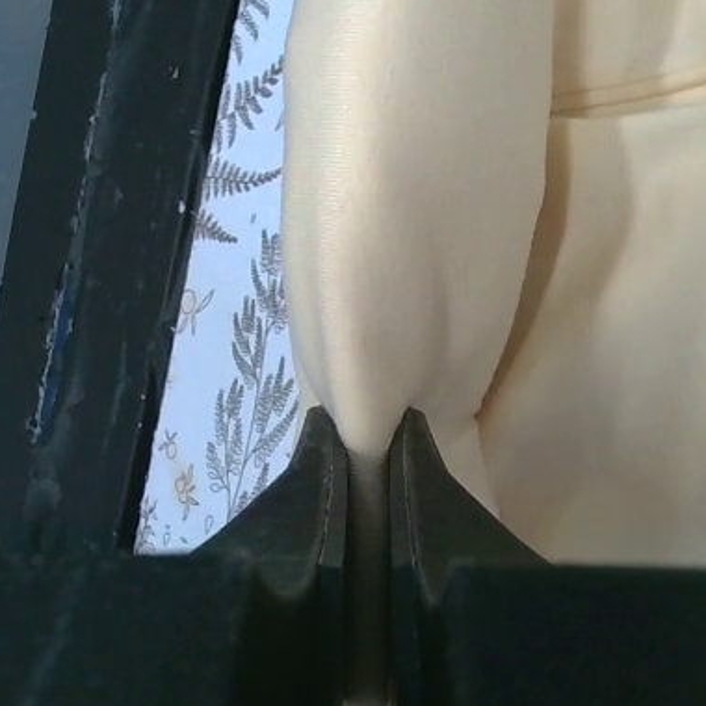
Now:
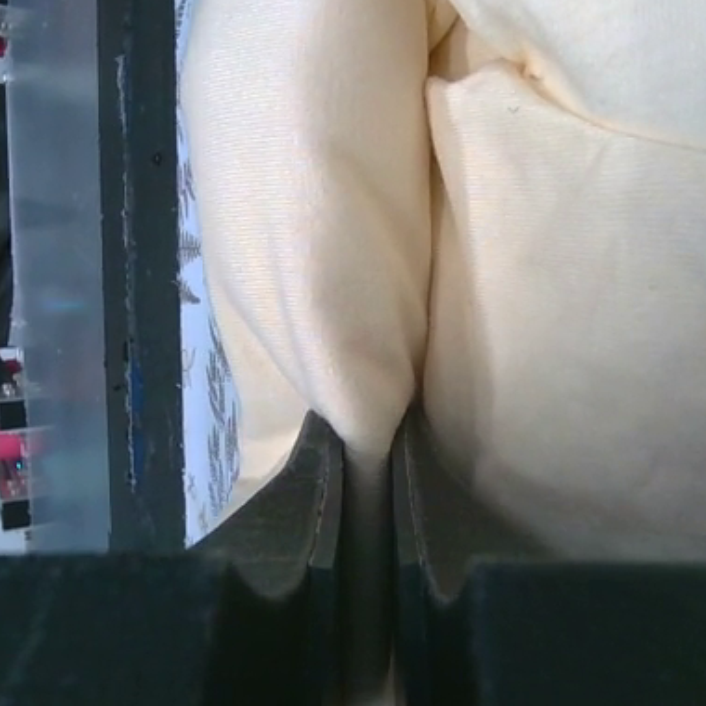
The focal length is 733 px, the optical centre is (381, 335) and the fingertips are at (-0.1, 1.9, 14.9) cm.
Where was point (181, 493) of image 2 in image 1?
[145, 449]
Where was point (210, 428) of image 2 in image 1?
[227, 382]
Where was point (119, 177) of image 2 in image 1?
[92, 77]
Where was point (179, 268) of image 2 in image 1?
[199, 199]
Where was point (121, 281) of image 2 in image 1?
[69, 196]
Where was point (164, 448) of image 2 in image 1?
[103, 398]
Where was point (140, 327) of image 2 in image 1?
[87, 255]
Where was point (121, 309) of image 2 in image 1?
[65, 229]
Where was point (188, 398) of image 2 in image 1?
[185, 345]
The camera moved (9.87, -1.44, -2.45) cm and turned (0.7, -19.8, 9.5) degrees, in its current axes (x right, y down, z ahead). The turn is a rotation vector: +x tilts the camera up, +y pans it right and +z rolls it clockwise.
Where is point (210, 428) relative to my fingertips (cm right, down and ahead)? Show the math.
Match in image 1: (227, 382)
Lens distortion: small
With the camera's turn undone = (227, 382) rotated by (-0.7, 19.8, -9.5) degrees = (493, 394)
Disparity in x = 493 − 210 = 283 px
Pixels from centre = 493 − 381 = 112 px
Depth = (focal length × move right − pixels from centre × move ahead) ÷ disparity = (733 × 9.87 − 112 × (-2.45)) ÷ 283 = (7234.71 − (-274.4)) ÷ 283 = 7509.11 ÷ 283 = 26.5 cm
Right of the camera = (x − centre x) × depth ÷ focal length = (210 − 381) × 26.5 ÷ 733 = -6.2 cm
Down from the camera = (y − centre y) × depth ÷ focal length = (428 − 335) × 26.5 ÷ 733 = 3.4 cm
Offset = (right, down, depth) − fingertips = (-6.2, 3.4, 26.5) − (-0.1, 1.9, 14.9) = (-6.1, 1.5, 11.6) cm
Between the fingers? no
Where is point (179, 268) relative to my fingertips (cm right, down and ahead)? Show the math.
Match in image 1: (199, 199)
Lens distortion: small
With the camera's turn undone = (199, 199) rotated by (-0.7, 19.8, -9.5) degrees = (437, 222)
Disparity in x = 437 − 179 = 258 px
Pixels from centre = 437 − 381 = 56 px
Depth = (focal length × move right − pixels from centre × move ahead) ÷ disparity = (733 × 9.87 − 56 × (-2.45)) ÷ 258 = (7234.71 − (-137.2)) ÷ 258 = 7371.91 ÷ 258 = 28.6 cm
Right of the camera = (x − centre x) × depth ÷ focal length = (179 − 381) × 28.6 ÷ 733 = -7.9 cm
Down from the camera = (y − centre y) × depth ÷ focal length = (268 − 335) × 28.6 ÷ 733 = -2.6 cm
Offset = (right, down, depth) − fingertips = (-7.9, -2.6, 28.6) − (-0.1, 1.9, 14.9) = (-7.8, -4.5, 13.7) cm
Between the fingers? no
